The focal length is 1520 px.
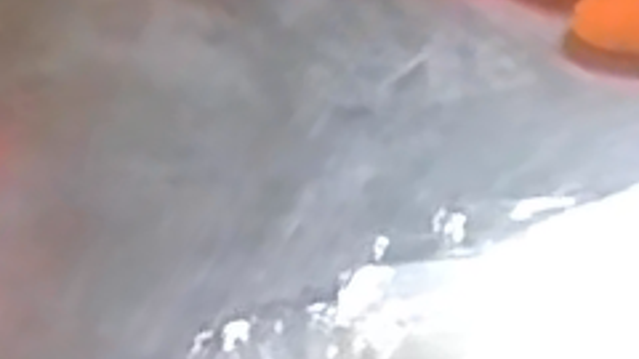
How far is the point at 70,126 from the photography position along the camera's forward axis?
662 millimetres

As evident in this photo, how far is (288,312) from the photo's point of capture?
2.013ft

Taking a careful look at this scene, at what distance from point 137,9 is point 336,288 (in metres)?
0.17

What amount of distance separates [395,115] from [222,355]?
13.0cm

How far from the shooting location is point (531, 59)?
0.67 metres

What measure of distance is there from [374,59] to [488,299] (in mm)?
131

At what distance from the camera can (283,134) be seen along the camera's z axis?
2.136 ft

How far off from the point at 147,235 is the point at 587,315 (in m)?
0.18

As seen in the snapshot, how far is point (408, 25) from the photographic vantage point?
67.9 centimetres

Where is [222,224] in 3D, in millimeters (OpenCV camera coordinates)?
(-40, 19, 632)

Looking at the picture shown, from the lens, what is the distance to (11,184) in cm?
65.5

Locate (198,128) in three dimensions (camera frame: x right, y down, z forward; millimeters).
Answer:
(-52, -22, 654)

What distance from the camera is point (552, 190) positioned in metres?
0.64

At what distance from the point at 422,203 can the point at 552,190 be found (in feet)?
0.18

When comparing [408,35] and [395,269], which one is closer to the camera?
[395,269]

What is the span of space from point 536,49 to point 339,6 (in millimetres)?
91

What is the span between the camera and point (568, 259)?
611 mm

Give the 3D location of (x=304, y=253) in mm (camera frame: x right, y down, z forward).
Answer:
(-6, 30, 625)

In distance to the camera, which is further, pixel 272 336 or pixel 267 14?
pixel 267 14

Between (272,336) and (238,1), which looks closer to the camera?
(272,336)

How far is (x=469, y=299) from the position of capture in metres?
0.59
